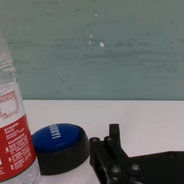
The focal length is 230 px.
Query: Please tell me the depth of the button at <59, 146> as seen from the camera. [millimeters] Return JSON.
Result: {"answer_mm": 287}
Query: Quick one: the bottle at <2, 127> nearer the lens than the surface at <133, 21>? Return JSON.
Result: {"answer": true}
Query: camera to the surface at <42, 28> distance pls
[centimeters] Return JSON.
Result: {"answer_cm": 51.7}
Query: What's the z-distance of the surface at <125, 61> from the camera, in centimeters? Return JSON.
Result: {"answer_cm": 47.9}
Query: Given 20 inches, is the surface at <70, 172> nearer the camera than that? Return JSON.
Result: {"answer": true}
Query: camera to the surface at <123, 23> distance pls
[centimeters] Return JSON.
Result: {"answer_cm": 45.4}
